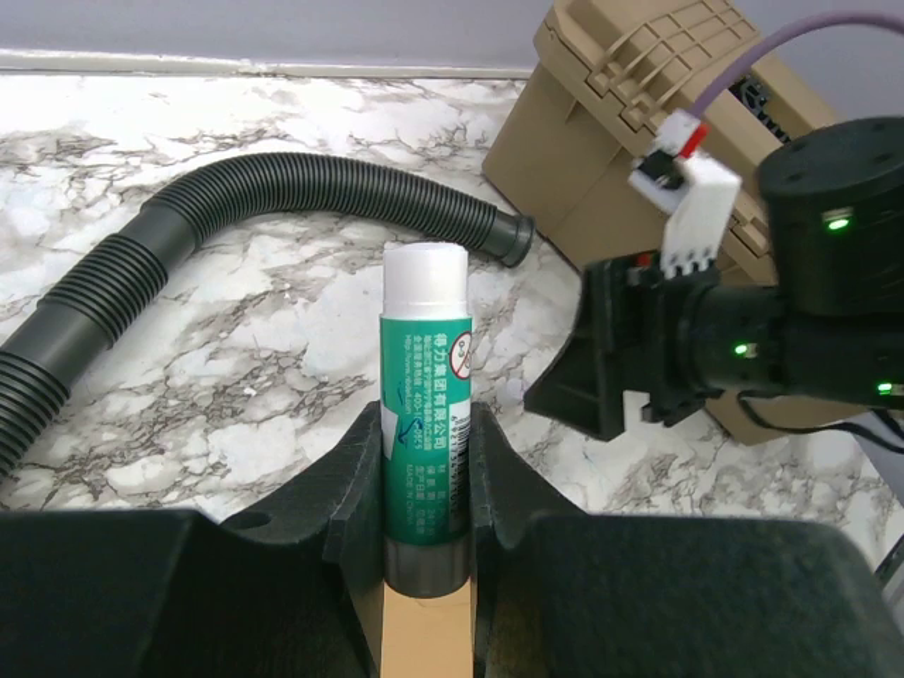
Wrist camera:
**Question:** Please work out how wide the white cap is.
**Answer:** 0.017 m

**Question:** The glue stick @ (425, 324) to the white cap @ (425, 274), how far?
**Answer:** 0.010 m

